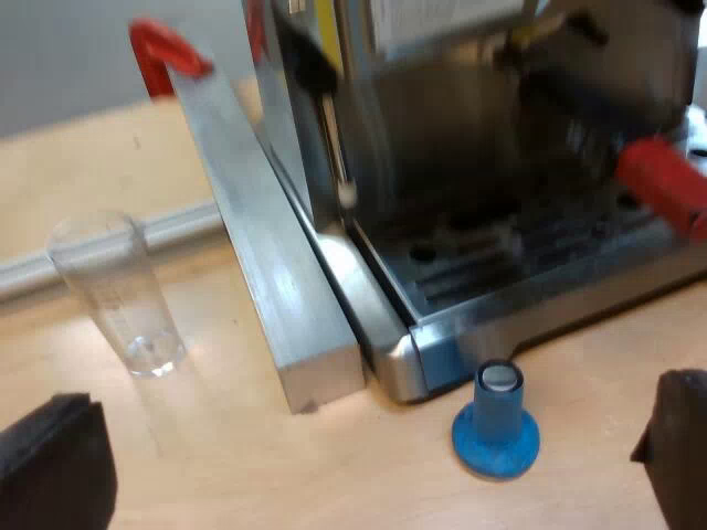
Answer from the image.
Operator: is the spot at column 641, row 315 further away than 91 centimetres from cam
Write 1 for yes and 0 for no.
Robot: 0
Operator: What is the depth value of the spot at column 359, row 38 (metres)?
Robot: 0.274 metres
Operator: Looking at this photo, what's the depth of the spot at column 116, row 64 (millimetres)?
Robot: 956 millimetres
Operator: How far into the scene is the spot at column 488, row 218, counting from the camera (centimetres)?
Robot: 46.3 centimetres
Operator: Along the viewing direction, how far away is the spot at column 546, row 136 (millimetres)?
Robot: 499 millimetres
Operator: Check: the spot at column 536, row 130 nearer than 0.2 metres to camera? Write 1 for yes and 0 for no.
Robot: 0
